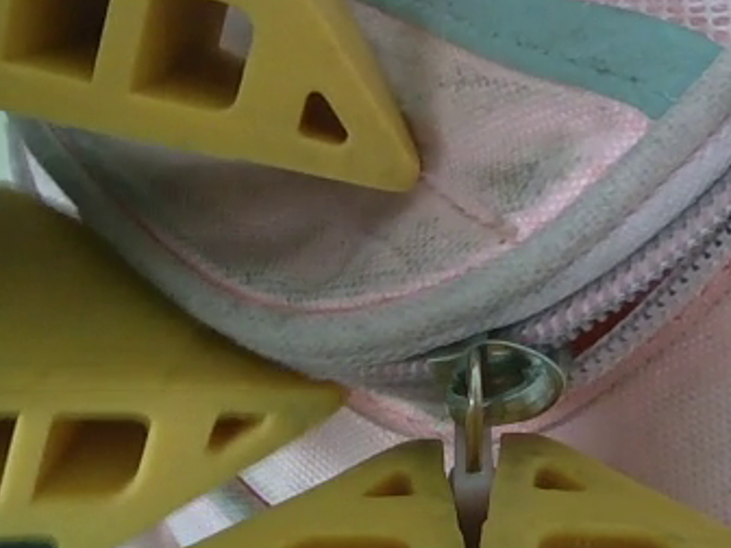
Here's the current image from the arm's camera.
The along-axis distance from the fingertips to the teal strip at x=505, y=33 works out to 0.026 m.
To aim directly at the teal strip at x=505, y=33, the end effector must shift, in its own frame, up.
